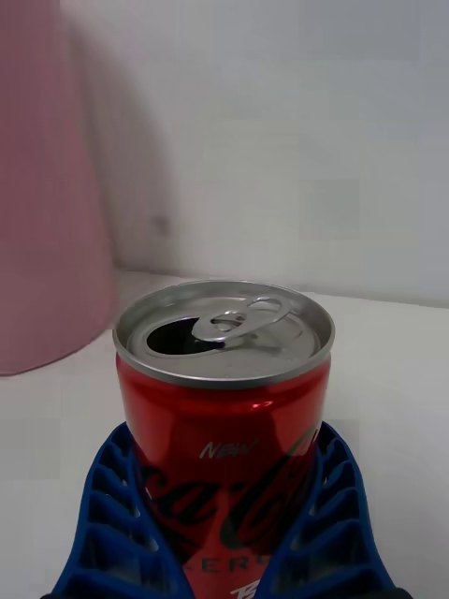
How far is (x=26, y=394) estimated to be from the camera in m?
0.230

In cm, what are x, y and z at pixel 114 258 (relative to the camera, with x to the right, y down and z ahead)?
(-10.3, -4.2, 35.8)

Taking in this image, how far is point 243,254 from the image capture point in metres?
0.321

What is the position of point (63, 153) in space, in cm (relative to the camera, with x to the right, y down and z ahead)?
(-9.2, -8.7, 21.3)

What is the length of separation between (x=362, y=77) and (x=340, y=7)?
0.131 ft

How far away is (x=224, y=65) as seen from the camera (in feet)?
0.803

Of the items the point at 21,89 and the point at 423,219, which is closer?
the point at 21,89

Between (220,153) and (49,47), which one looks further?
(220,153)

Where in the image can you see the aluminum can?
(224,412)

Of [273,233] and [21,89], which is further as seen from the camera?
[273,233]

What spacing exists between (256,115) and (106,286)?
166 mm

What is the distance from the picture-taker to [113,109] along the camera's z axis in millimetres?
279

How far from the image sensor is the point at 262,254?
0.316 meters

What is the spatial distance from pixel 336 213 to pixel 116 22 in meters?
0.203

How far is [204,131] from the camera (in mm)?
271

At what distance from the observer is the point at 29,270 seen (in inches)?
8.53

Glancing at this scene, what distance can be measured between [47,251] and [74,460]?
0.121 m

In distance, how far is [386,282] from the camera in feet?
0.991
